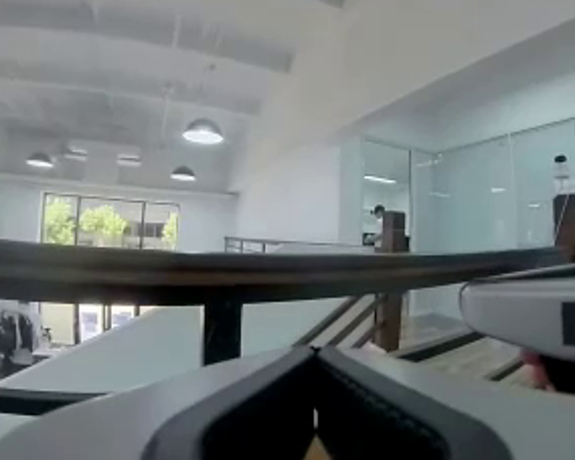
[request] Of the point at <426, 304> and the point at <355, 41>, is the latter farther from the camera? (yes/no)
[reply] no
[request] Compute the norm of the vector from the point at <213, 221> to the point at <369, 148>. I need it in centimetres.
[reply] 332 cm
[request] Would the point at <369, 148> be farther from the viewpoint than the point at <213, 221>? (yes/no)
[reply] no
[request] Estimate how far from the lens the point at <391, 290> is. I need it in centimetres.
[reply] 58 cm
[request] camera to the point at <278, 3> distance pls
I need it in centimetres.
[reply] 286 cm
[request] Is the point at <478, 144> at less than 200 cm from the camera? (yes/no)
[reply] no
